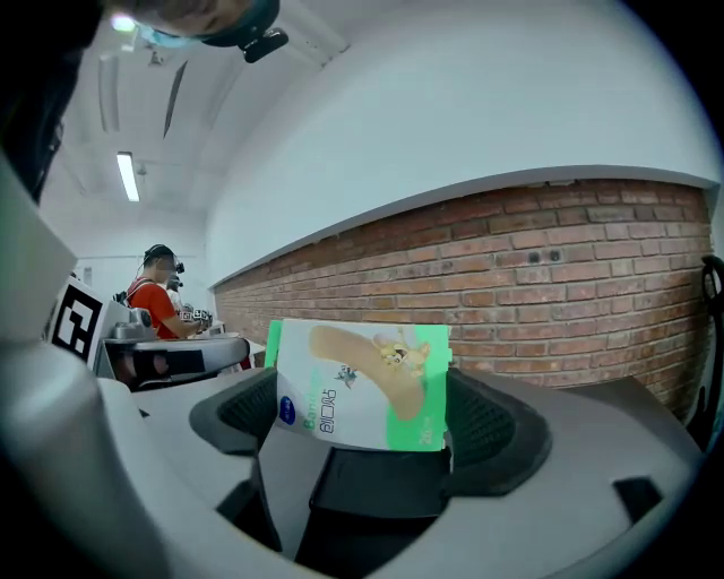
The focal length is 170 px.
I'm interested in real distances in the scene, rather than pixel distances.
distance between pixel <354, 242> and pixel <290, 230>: 0.361 m.
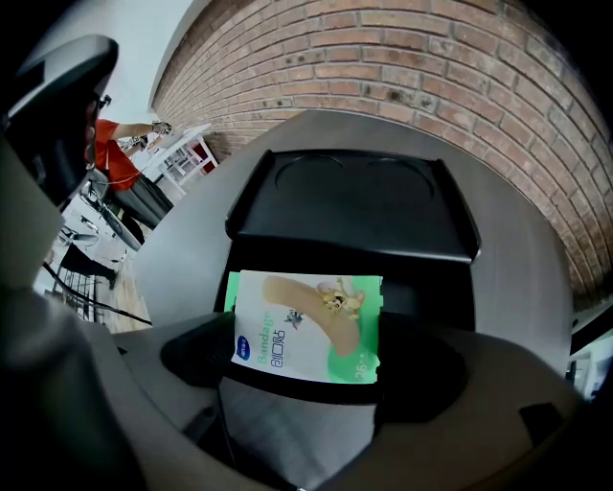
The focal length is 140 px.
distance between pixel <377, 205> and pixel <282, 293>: 0.106 m.
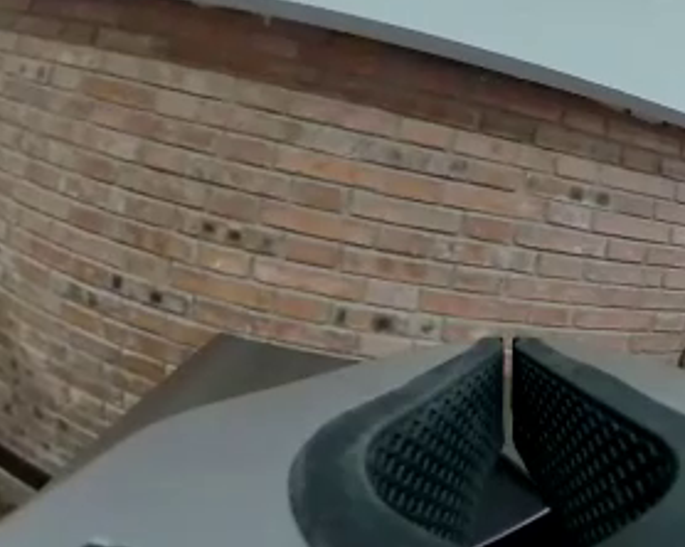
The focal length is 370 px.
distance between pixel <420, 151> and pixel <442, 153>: 0.047 m.
